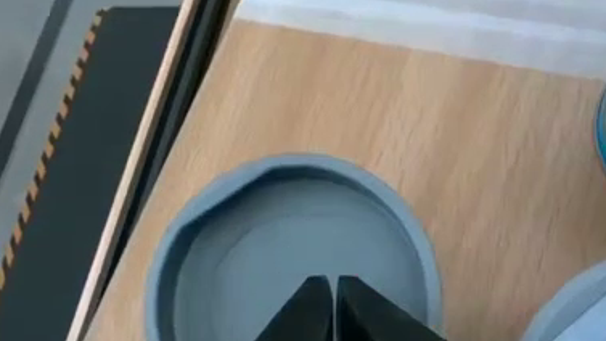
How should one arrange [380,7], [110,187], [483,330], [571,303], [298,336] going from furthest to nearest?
[110,187] > [380,7] > [483,330] > [571,303] > [298,336]

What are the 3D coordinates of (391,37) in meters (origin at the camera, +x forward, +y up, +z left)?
(0.193, 0.048, -0.032)

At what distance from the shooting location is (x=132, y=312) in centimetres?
17.7

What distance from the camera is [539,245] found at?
0.503ft

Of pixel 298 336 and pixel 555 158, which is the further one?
pixel 555 158

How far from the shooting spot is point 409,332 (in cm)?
7.7

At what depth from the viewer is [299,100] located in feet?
0.633

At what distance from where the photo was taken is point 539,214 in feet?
0.515

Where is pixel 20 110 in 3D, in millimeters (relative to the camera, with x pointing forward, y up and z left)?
(1598, 187, 881)

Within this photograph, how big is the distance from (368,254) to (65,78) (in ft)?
5.541

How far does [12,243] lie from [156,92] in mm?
1269

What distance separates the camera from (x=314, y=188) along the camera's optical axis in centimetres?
12.2

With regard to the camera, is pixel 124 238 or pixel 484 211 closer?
pixel 484 211

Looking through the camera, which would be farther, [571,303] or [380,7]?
[380,7]

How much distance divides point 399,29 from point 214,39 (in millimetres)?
232

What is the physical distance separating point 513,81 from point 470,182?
3.8 centimetres

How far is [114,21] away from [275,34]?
155.4 cm

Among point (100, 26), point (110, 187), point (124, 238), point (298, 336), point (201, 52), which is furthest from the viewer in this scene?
point (100, 26)

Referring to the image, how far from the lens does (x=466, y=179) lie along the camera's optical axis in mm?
167

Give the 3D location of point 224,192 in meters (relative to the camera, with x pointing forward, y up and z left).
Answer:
(0.119, -0.005, 0.018)

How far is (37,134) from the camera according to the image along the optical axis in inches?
60.61

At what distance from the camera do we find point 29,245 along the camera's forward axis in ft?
4.509

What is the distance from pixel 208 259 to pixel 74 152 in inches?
57.89
